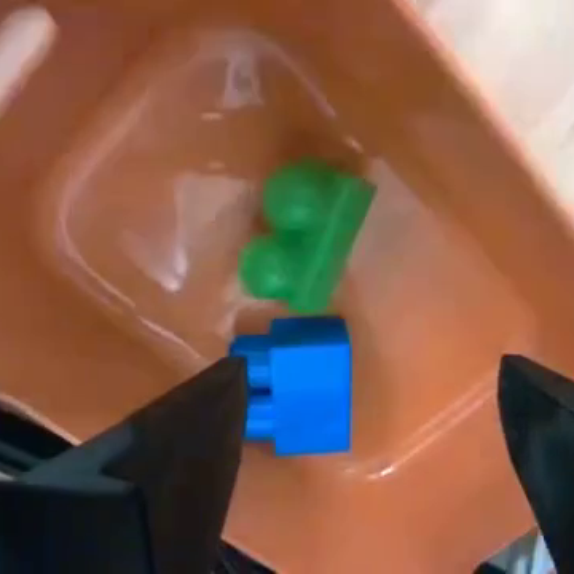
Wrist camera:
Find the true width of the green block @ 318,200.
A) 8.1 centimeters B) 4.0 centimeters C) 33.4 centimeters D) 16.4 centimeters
B)
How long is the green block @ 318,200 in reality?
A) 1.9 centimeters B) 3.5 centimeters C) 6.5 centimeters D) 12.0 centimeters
C)
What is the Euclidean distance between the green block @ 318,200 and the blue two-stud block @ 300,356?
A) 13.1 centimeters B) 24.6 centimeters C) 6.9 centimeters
C)
